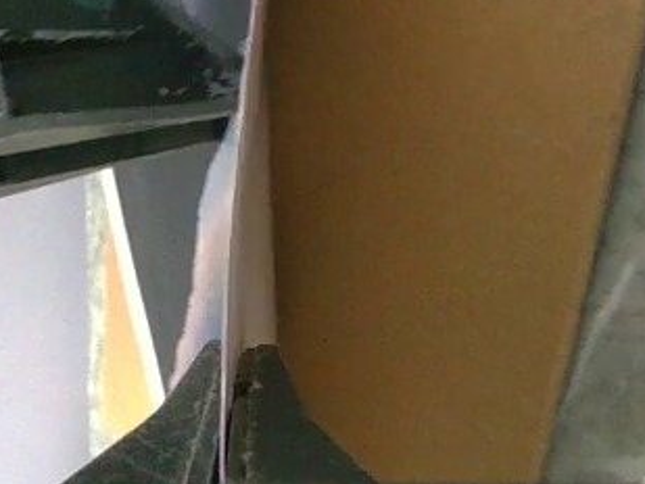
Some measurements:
Going straight from the surface at x=190, y=322 to the surface at x=537, y=460 covers 19.1 cm.
The range from the camera to the surface at x=190, y=322 is 34.0 cm.
When the surface at x=537, y=460 and the surface at x=90, y=399 are compared by camera distance, the farther is the surface at x=90, y=399.
Between the surface at x=15, y=468 and the surface at x=289, y=69, the distance is 40.9 cm.
